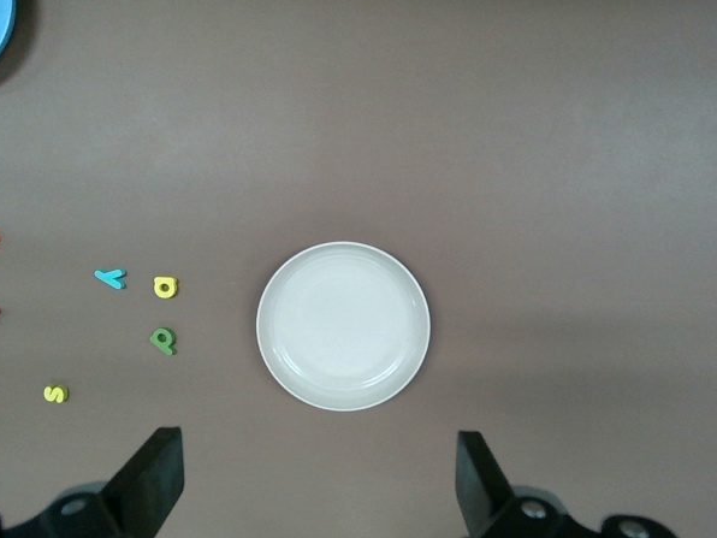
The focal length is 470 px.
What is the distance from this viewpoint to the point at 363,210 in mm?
539

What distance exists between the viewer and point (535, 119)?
1.715ft

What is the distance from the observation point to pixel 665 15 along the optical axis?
0.507 meters

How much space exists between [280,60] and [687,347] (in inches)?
22.84

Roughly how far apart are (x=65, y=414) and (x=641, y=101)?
783 mm

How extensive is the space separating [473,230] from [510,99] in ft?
0.496

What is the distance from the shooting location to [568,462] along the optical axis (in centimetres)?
57.2

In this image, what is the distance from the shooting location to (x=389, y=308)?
54.8 cm

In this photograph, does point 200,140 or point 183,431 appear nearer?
point 200,140

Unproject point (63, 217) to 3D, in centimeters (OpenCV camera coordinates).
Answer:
(-35.2, -6.2, 54.7)

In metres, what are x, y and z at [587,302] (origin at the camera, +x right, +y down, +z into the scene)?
(0.270, 0.040, 0.547)

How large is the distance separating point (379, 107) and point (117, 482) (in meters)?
0.479

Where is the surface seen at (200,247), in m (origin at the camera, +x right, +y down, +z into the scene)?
(-0.187, -0.026, 0.548)

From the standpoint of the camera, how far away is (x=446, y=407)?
56.6cm

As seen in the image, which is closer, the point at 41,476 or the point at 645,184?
the point at 645,184

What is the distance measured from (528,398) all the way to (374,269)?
0.807 ft

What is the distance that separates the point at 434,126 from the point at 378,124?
0.209 feet

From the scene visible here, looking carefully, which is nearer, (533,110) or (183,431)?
(533,110)

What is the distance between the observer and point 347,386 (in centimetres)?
55.8

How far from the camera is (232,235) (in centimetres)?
54.5

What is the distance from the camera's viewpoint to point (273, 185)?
53.7cm
